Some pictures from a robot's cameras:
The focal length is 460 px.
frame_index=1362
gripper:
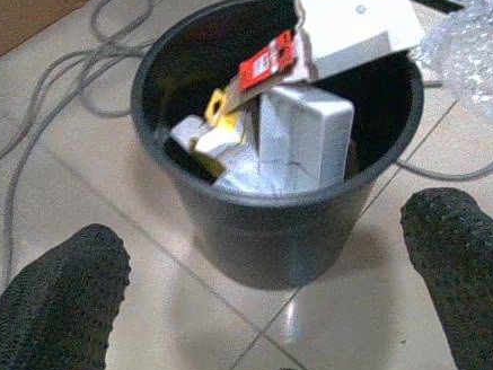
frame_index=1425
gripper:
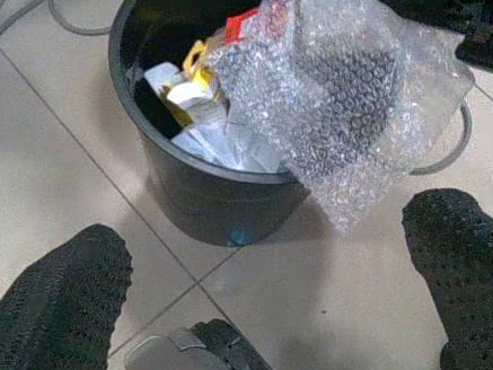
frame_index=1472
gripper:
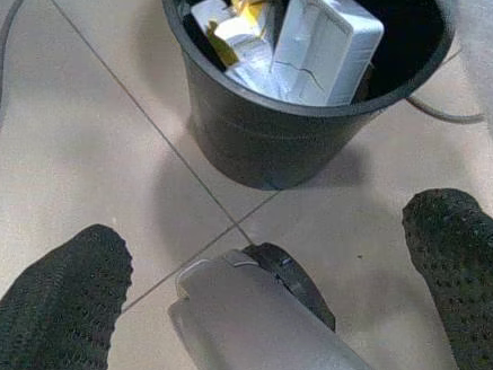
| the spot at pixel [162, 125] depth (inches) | 25 |
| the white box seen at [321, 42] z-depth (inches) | 18 |
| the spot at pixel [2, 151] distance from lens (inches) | 24 |
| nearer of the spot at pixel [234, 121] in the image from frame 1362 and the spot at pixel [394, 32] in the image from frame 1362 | spot at pixel [394, 32] in the image from frame 1362 |
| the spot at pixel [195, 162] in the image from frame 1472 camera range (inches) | 25 |
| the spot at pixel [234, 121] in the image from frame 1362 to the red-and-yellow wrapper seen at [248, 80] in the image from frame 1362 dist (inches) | 2 |
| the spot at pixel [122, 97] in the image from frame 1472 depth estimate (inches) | 26 |
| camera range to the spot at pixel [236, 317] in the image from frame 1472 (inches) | 9 |
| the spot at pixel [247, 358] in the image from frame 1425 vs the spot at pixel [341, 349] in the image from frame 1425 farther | spot at pixel [341, 349] in the image from frame 1425 |
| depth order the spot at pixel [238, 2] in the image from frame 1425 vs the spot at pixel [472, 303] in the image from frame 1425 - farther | spot at pixel [238, 2] in the image from frame 1425 |
